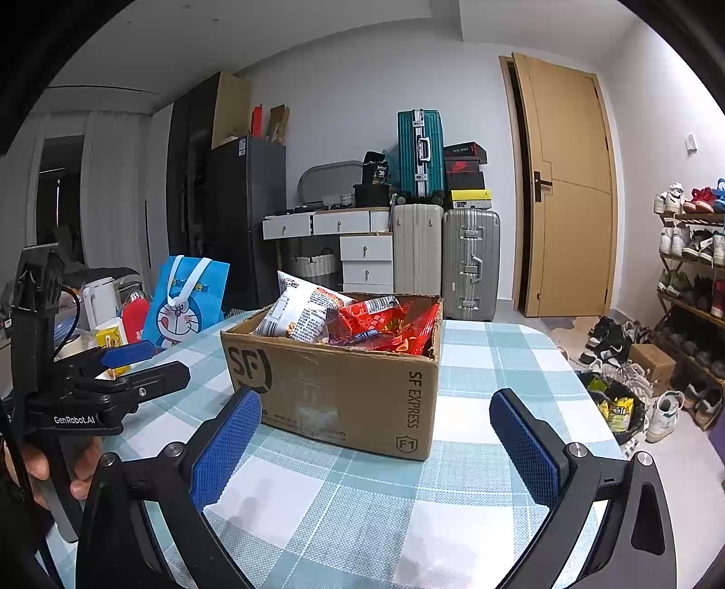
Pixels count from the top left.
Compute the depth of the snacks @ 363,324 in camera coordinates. 0.253 metres.
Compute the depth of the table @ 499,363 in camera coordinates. 0.420 metres.
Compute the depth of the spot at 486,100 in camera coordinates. 2.092 metres.
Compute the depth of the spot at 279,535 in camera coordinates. 0.157 metres.
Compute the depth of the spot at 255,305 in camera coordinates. 2.468 metres.
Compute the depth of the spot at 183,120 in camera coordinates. 2.272 metres.
